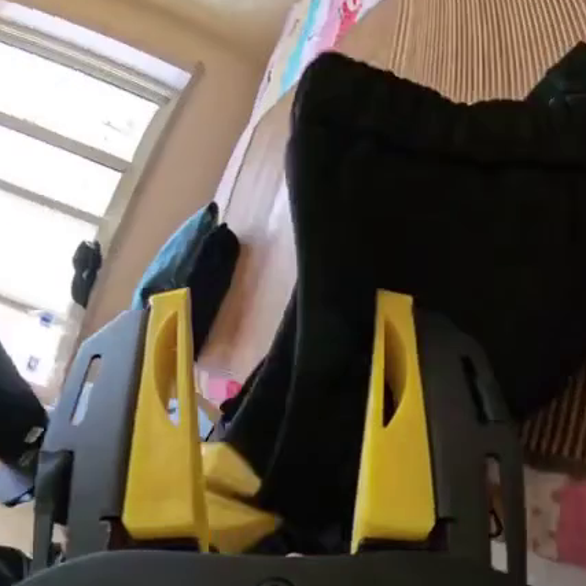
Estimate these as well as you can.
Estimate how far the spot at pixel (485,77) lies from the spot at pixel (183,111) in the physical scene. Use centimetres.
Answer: about 156.8 centimetres
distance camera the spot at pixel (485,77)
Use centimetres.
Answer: about 35.5 centimetres
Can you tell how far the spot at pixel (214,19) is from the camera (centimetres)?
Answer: about 157.1 centimetres
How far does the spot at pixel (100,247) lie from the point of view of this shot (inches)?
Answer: about 60.3 inches
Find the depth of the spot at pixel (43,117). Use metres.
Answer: about 1.514 metres
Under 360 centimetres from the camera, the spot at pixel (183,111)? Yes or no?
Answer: yes
